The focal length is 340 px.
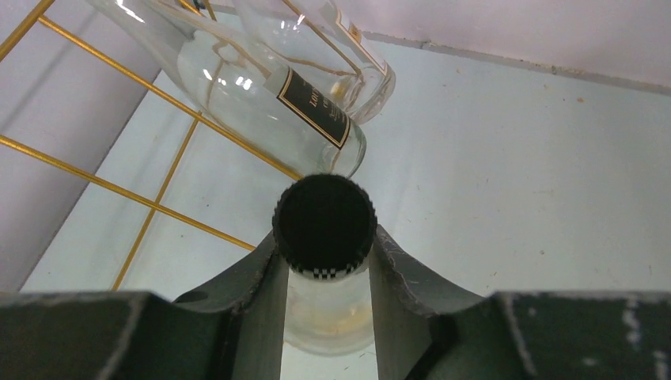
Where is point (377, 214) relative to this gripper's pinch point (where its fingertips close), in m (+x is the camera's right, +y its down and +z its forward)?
(0.046, 0.008, 0.229)

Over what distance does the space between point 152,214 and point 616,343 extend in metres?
0.431

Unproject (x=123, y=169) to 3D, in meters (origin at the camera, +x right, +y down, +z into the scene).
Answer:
(-0.264, -0.027, 0.416)

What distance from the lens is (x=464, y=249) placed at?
1.173ft

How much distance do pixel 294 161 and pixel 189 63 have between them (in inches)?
4.53

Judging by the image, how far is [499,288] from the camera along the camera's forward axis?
0.340m

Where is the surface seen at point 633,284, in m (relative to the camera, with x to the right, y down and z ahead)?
(0.294, 0.094, 0.335)

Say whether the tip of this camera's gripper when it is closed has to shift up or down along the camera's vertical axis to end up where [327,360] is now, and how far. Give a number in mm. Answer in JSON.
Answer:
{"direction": "down", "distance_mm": 143}

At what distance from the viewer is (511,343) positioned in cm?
3.4

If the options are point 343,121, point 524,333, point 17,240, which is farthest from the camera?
point 17,240

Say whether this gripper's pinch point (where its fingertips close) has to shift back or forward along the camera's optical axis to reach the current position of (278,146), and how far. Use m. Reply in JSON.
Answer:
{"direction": "forward", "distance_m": 0.142}

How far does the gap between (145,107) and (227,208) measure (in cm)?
19.8

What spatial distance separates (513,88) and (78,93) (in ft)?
1.808

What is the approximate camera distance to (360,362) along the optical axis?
319 mm

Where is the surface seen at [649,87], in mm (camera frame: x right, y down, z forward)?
(399, -132, 432)

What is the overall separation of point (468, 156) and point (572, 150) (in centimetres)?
12.4

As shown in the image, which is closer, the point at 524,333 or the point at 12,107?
the point at 524,333

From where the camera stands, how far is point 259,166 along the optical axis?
40.9cm

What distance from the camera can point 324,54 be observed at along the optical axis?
336 millimetres

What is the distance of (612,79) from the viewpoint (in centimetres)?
44.0

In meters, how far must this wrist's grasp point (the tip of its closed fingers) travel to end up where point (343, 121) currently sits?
0.193

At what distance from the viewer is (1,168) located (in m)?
0.359

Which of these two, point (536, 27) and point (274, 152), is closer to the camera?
point (274, 152)

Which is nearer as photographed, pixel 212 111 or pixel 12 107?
pixel 212 111

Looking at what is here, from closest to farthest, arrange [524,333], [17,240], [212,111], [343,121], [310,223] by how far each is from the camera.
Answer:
1. [524,333]
2. [310,223]
3. [212,111]
4. [343,121]
5. [17,240]

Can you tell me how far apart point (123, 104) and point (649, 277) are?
0.672 m

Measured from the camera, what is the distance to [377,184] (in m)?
0.393
